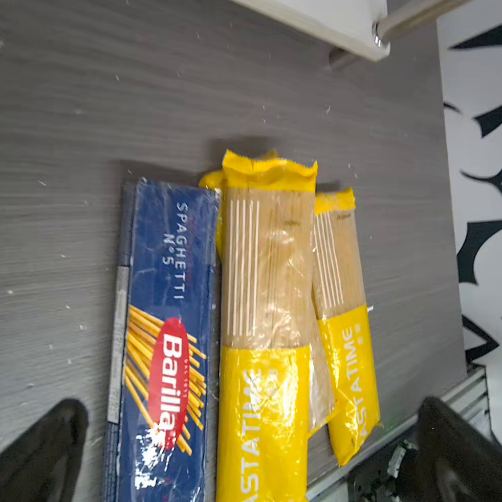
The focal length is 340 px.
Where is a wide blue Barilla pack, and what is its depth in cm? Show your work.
Position in the image: (167, 255)
Edges: (112, 360), (208, 367)
Apparent span = √((208 − 112)² + (367 − 360)²) = 96 px
Physical span ≈ 7.1 cm
Distance from the camera = focal length × physical span ÷ apparent span = 340 × 7.1 ÷ 96 = 25.1 cm
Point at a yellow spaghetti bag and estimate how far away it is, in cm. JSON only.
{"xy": [341, 299], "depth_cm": 38.8}
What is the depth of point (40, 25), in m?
0.246
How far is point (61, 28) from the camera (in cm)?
25.4
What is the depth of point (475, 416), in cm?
61.0
